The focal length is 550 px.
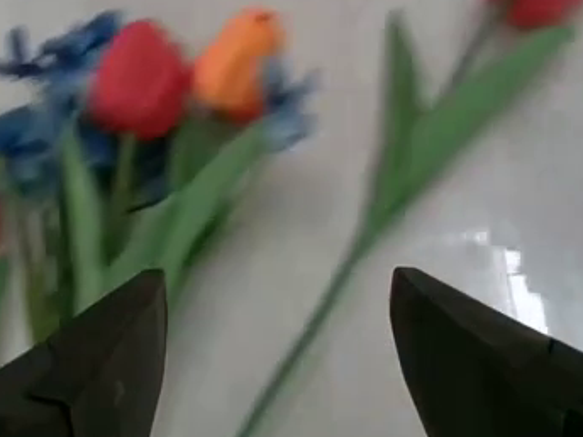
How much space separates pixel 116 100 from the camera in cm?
19.3

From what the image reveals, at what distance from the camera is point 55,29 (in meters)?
0.266

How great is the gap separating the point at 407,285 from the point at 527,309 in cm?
12.0

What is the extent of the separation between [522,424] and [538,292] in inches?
5.70

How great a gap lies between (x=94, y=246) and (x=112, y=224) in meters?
0.012

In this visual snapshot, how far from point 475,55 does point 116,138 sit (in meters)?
0.148

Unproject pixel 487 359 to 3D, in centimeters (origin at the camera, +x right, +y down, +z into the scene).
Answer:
(2.6, 1.9, 7.7)

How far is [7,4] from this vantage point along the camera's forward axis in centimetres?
27.6

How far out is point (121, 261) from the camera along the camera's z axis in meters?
0.191

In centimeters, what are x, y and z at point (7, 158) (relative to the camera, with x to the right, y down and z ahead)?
(-11.6, -2.5, 21.1)

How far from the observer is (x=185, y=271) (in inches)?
8.55

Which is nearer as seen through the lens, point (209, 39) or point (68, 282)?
point (68, 282)

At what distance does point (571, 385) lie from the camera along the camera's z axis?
0.067 meters

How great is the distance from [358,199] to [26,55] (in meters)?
0.155

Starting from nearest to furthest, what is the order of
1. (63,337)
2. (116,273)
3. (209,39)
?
(63,337) < (116,273) < (209,39)

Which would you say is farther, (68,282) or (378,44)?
(378,44)

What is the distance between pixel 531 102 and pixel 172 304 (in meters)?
0.160

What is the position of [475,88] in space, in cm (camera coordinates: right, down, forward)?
(6.7, -4.8, 21.0)

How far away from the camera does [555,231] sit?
0.683 ft

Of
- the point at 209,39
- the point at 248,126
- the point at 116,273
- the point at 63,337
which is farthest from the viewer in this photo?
the point at 209,39

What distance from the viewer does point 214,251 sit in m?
0.222

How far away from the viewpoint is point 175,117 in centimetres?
20.9
